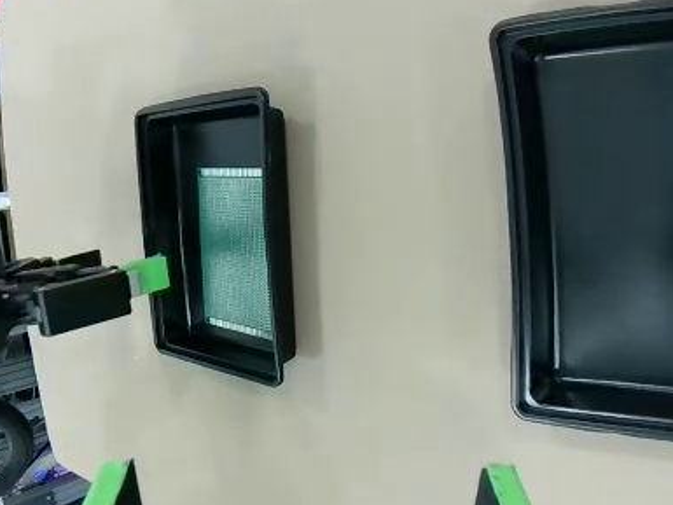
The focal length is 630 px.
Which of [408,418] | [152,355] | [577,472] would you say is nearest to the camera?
[577,472]

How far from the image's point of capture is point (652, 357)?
275mm

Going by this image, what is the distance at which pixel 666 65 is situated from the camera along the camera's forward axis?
0.832ft

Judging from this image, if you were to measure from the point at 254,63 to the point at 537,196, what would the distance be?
0.711 feet

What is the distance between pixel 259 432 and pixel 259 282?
0.118 metres

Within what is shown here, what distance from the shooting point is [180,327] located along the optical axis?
1.574ft

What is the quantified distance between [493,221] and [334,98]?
0.124 m

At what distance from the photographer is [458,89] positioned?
0.323m

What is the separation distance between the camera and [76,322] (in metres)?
0.345

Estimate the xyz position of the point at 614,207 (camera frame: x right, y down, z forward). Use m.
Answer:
(0.133, -0.023, 0.280)

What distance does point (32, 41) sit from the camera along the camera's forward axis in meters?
0.599

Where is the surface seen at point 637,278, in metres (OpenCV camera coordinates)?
(0.144, 0.010, 0.276)

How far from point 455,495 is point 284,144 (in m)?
0.242

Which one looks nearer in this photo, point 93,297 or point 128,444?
point 93,297

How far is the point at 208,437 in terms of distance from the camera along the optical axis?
0.497 meters

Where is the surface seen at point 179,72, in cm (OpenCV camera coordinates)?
(-11.9, -13.9, 45.7)

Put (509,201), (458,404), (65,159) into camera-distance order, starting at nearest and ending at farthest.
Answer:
1. (509,201)
2. (458,404)
3. (65,159)

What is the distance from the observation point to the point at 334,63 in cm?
36.9

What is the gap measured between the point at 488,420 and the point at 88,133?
433 mm

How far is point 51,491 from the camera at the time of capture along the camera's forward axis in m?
1.624

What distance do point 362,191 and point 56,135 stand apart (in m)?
0.374

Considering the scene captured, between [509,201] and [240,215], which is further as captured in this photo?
[240,215]

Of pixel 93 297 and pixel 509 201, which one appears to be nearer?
pixel 509 201
